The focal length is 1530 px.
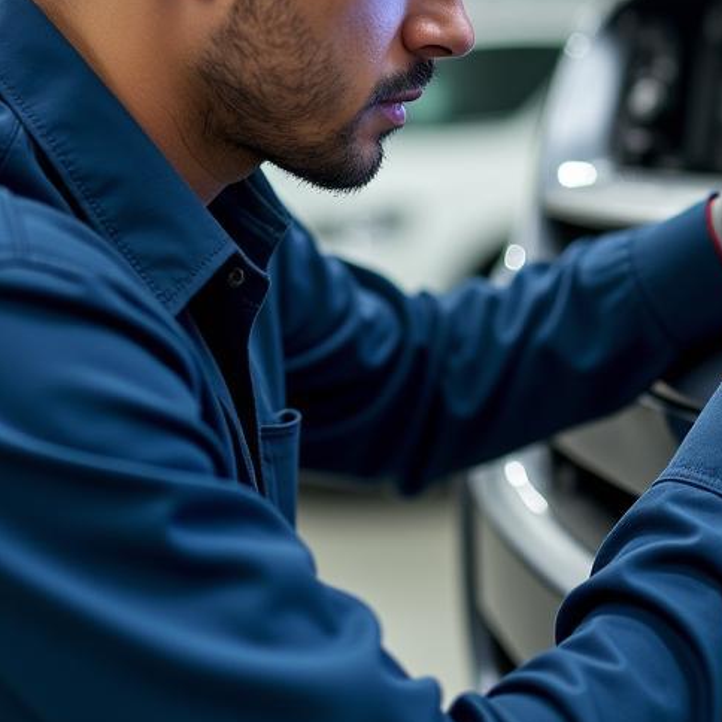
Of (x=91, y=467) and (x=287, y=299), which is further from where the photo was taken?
(x=287, y=299)

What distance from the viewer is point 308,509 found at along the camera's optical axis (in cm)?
412

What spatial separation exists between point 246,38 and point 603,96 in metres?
0.95

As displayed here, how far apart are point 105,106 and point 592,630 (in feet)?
1.52

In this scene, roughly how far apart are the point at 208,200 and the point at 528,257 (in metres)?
0.71

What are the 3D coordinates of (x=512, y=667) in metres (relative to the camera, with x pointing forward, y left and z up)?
(1.67, -0.16, -0.33)

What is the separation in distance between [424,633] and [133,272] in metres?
2.12

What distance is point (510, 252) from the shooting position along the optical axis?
194 cm

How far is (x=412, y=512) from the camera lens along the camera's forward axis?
157 inches

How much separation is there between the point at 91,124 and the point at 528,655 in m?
0.72

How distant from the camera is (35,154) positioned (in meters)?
1.01

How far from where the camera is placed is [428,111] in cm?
449

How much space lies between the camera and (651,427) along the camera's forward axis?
1.33 m

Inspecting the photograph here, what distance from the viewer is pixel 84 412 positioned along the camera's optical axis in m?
0.83

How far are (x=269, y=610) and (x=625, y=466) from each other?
610mm

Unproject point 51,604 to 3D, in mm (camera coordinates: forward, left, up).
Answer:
(815, 158, -124)

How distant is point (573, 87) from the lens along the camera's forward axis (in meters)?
1.89

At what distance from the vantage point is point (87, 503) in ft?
2.70

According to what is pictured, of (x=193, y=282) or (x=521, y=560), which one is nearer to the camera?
(x=193, y=282)

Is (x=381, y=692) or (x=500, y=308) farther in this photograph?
(x=500, y=308)

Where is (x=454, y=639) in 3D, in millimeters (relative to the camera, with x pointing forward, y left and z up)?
(3011, -182, -535)

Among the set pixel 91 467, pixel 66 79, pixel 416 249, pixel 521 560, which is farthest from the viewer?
pixel 416 249

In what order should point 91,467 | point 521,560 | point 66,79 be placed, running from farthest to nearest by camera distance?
point 521,560 → point 66,79 → point 91,467
